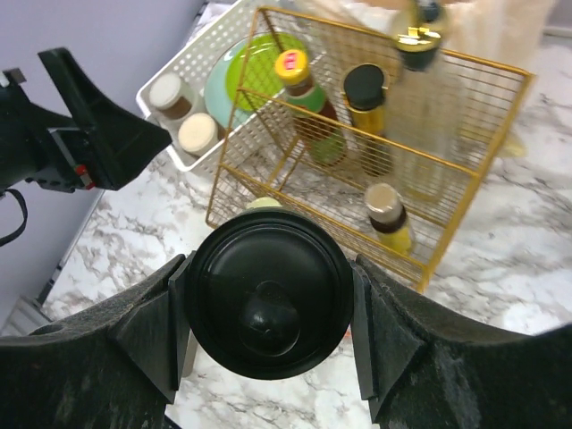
From the camera's point of view, is the surface at <430, 353> more than 30 millimetres away?
yes
what is distance between the surface at <20, 276> and the surface at <430, 353>
[mm]
approx. 806 millimetres
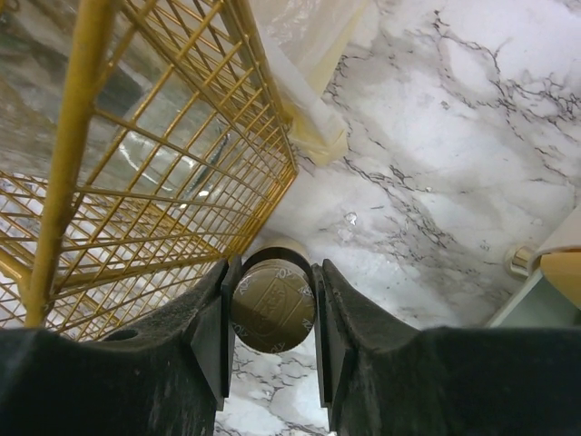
From the camera's point of view, is the surface at <310, 142> more than 300 millimetres away?
no
what is distance between the surface at <54, 262> and the surface at <393, 107>
[mm]
approx. 249 millimetres
